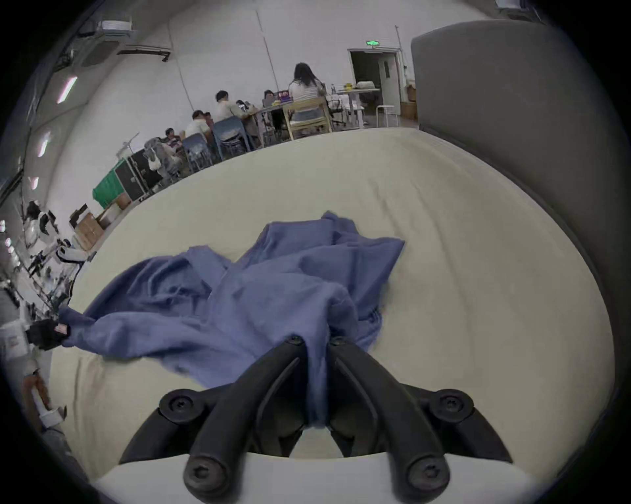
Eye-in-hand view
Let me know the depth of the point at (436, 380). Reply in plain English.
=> As far as I can tell, the point at (436, 380) is 116 mm from the camera.
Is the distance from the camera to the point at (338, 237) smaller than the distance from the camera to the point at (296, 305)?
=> No.
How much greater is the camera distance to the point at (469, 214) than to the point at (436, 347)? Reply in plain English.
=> Measured from the camera, the point at (469, 214) sits behind the point at (436, 347) by 106 mm.
